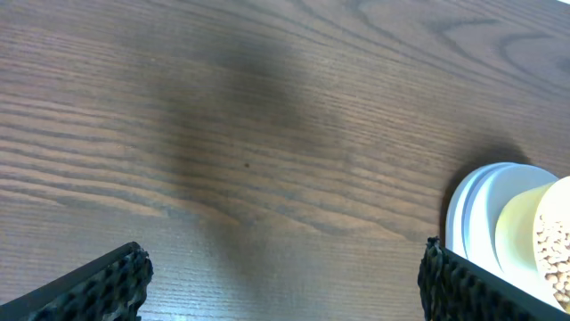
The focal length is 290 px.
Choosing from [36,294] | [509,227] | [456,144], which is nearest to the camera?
[36,294]

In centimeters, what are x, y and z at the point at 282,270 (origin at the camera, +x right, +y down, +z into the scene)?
(-0.4, 9.4, 24.8)

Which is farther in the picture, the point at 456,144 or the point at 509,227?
the point at 456,144

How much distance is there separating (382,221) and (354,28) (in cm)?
21.0

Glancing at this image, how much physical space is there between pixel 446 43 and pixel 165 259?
0.38 metres

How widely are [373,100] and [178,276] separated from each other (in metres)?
0.25

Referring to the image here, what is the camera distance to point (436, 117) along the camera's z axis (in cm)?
31.9

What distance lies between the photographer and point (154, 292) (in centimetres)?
22.3

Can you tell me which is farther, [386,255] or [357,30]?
[357,30]

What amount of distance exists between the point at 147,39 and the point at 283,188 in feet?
0.61

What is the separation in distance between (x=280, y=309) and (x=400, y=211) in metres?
0.14

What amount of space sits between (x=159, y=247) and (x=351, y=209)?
0.17m

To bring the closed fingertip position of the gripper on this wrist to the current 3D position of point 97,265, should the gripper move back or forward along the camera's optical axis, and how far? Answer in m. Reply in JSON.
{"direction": "back", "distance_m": 0.020}

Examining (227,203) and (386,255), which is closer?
(227,203)

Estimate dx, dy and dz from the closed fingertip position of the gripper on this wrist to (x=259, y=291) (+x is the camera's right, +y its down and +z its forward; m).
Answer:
(-0.022, 0.075, 0.146)

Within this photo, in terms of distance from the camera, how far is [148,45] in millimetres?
262

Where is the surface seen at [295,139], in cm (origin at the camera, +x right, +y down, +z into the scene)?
(0.8, -2.0, 27.6)

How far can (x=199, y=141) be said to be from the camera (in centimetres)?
25.5

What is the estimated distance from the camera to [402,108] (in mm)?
310

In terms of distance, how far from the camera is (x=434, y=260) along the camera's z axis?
9.1 cm

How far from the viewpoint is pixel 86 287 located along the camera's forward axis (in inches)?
2.74

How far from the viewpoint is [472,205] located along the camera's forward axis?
0.27 meters

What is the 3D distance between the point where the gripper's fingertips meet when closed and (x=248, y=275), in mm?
162

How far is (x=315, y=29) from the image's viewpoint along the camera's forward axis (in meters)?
0.31

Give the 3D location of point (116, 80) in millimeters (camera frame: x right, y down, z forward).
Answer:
(-149, -69, 249)

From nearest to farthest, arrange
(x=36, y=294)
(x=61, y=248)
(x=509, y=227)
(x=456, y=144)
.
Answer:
(x=36, y=294)
(x=61, y=248)
(x=509, y=227)
(x=456, y=144)

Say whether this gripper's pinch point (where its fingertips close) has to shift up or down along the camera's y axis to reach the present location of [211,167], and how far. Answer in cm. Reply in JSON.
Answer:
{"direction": "up", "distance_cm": 2.8}
